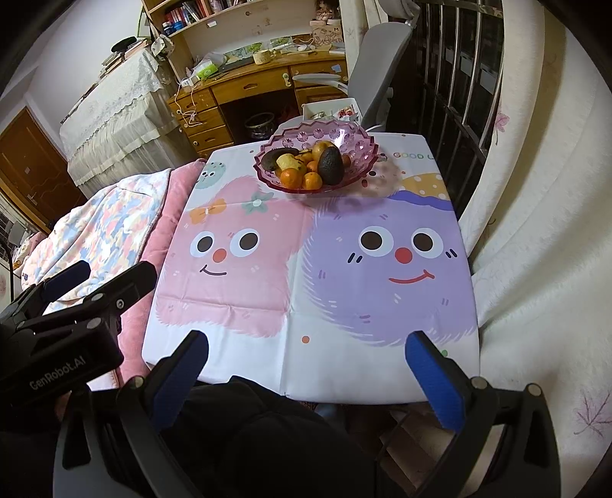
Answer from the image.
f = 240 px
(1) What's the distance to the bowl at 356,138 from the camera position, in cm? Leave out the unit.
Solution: 49.3
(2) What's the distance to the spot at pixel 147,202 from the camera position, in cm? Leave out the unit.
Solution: 81.3
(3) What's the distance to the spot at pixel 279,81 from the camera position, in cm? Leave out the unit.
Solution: 101.4
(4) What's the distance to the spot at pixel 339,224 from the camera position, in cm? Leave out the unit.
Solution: 44.9
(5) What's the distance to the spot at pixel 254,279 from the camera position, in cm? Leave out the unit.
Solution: 42.8
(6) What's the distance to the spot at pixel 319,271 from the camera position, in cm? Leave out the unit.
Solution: 41.2
